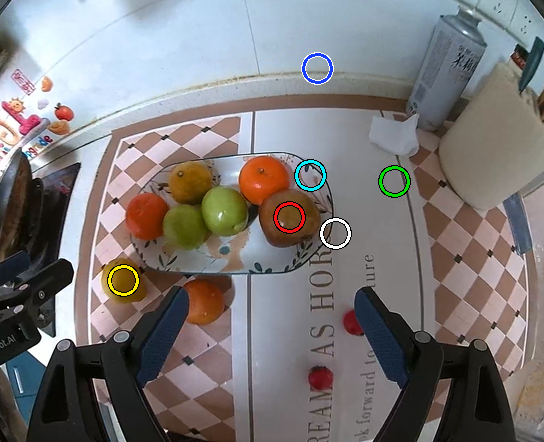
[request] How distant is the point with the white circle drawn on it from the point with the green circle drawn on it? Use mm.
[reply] 123 millimetres.
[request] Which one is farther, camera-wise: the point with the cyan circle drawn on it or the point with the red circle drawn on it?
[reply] The point with the cyan circle drawn on it.
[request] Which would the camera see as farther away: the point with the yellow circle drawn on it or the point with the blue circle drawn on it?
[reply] The point with the blue circle drawn on it.
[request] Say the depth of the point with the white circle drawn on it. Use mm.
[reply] 278 millimetres.
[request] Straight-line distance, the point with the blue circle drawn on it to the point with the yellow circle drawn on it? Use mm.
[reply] 428 millimetres.
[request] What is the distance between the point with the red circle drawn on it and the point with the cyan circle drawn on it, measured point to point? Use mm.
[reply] 87 millimetres.
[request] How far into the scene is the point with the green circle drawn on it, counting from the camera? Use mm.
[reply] 293 millimetres.
